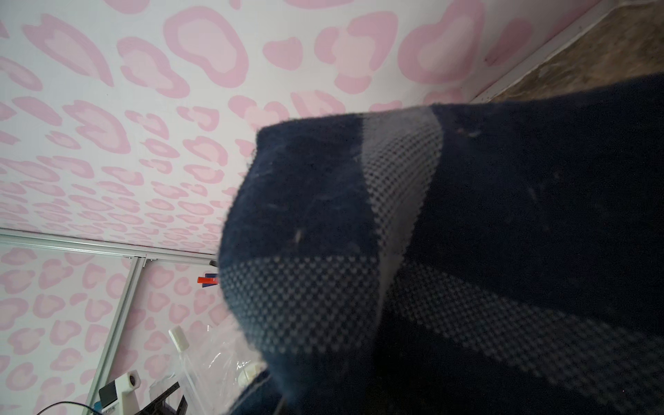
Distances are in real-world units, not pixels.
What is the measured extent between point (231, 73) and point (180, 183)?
0.919 ft

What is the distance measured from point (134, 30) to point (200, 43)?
56 millimetres

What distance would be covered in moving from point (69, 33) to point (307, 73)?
0.22 metres

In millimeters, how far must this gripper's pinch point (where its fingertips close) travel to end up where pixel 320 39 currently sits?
225

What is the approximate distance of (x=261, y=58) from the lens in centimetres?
22.6

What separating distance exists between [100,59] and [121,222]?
522 mm

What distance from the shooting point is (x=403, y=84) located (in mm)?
247

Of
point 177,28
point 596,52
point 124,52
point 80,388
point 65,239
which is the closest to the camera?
point 596,52

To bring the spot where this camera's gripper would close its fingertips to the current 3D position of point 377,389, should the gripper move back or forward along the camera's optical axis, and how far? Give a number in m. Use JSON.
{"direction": "back", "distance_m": 0.034}

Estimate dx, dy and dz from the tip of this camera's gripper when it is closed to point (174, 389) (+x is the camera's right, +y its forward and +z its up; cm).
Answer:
(-28.1, 32.4, -25.4)

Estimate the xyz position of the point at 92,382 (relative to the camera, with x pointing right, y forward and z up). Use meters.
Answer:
(-0.661, 0.646, -0.452)

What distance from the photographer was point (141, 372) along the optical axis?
700 mm

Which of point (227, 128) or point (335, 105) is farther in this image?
point (227, 128)

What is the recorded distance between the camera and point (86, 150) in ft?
1.19

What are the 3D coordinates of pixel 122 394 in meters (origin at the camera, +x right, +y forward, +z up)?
(-0.359, 0.402, -0.302)

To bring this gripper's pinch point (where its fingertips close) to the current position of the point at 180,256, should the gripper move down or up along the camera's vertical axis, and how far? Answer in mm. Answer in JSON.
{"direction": "down", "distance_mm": 107}

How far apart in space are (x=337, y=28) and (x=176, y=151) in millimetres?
294

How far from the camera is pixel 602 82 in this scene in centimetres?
15.3

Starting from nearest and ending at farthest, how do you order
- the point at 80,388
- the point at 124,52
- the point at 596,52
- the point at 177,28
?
the point at 596,52, the point at 177,28, the point at 124,52, the point at 80,388

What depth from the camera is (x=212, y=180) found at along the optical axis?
42.4cm

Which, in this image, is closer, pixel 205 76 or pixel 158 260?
pixel 205 76

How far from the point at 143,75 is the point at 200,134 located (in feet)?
0.28

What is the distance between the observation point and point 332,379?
5.1 centimetres

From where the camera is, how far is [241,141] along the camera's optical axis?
0.33 metres

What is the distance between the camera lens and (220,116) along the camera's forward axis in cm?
29.1

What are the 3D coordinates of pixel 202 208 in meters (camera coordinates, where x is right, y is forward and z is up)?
(-0.289, 0.529, -0.001)

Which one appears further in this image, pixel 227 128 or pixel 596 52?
pixel 227 128
